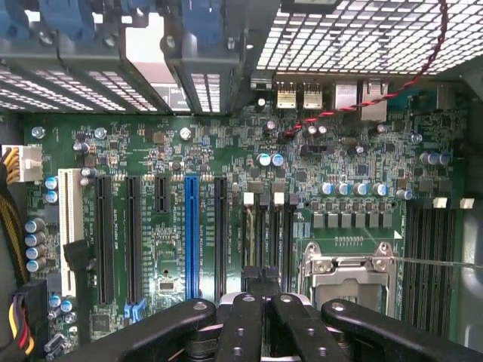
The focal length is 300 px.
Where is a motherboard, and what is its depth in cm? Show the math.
Position in the image: (173, 199)
Endpoints: (41, 232), (406, 219)
Size in pixels = √((406 - 41)² + (232 - 219)²) = 365 px
Actual size ≈ 26.6 cm
Distance from the camera = focal length × actual size / size in pixels = 300 × 26.6 / 365 = 21.9 cm
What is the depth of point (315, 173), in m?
0.217
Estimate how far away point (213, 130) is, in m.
0.211
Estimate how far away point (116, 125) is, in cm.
20.6
